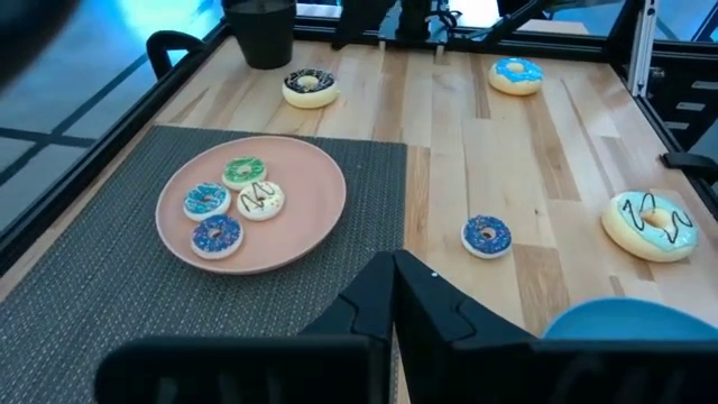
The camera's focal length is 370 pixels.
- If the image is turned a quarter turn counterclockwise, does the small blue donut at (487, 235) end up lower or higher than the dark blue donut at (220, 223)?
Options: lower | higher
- higher
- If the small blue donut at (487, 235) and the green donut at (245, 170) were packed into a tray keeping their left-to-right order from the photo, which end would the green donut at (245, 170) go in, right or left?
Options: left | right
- left
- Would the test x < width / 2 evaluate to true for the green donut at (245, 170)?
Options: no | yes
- yes
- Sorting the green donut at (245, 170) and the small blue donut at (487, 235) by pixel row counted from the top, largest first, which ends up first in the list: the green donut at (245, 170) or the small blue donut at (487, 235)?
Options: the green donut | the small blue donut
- the small blue donut
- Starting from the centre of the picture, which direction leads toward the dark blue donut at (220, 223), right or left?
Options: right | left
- left
